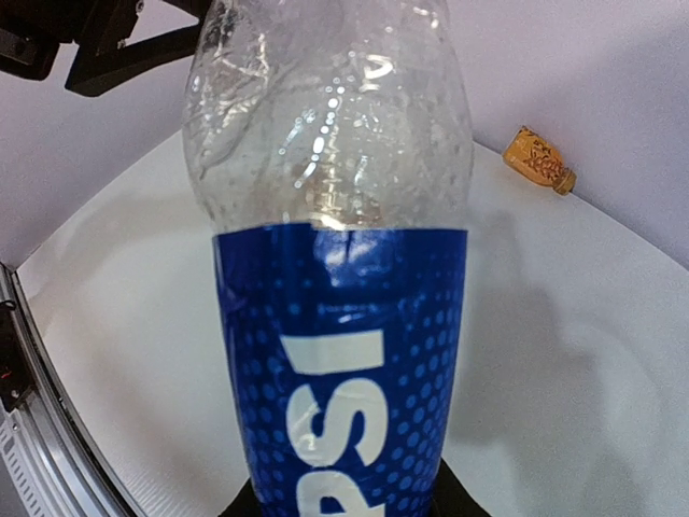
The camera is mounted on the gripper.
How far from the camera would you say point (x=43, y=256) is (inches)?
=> Maybe 19.1 in.
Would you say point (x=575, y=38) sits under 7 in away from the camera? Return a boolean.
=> False
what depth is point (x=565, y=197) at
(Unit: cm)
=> That's 49.7 cm.
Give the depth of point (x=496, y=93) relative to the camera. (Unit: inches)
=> Point (x=496, y=93) sits about 19.6 in away.
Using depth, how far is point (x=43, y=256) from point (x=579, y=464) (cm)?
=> ~82.5 cm
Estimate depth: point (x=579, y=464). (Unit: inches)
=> Approximately 11.5 in.
